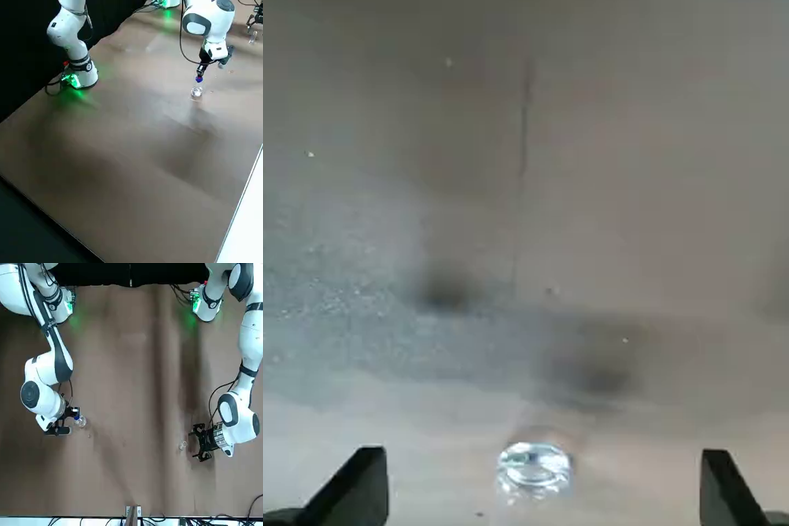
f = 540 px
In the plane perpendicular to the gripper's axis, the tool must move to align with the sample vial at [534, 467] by 0.01 m left and 0.02 m down.
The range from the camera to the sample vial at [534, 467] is 0.20 m.
